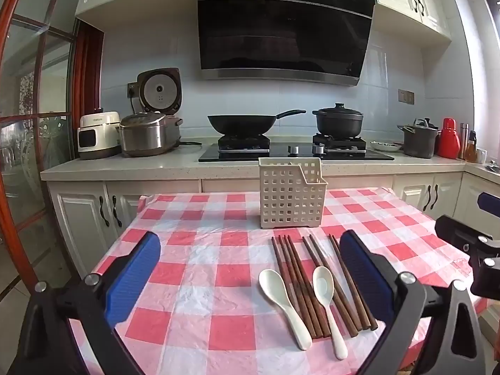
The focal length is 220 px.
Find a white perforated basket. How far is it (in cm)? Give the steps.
Location: (293, 184)
Edge pixels: (260, 193), (325, 191)
Apparent size = √((325 − 260)² + (193 − 191)²) = 65 px
True size ≈ 14.0 cm
Depth = focal length × true size / apparent size = 220 × 14.0 / 65 = 47.4 cm
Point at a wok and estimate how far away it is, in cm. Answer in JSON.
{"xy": [244, 125], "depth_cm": 85.1}
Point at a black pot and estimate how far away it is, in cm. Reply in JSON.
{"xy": [342, 122], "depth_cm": 87.4}
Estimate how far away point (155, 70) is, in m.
0.989
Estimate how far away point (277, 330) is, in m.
0.218
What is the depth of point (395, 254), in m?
0.337
